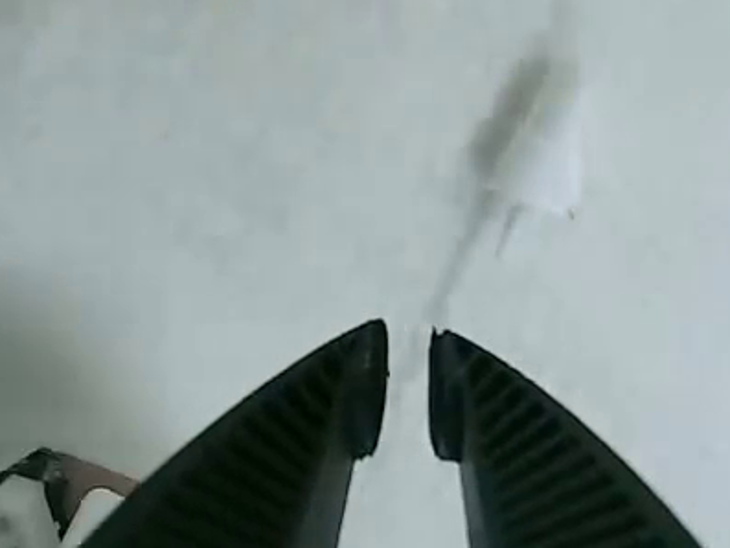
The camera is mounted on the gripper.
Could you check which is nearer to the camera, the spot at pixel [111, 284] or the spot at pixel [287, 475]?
the spot at pixel [287, 475]
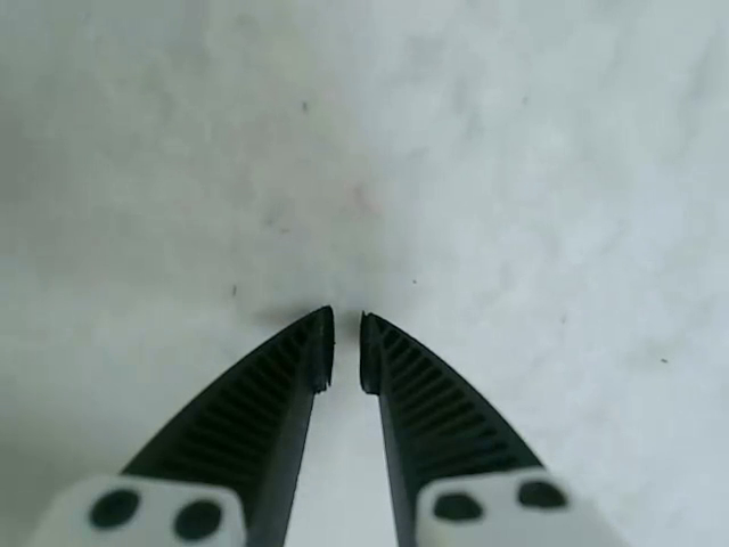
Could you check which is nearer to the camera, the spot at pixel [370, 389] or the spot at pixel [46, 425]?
the spot at pixel [370, 389]
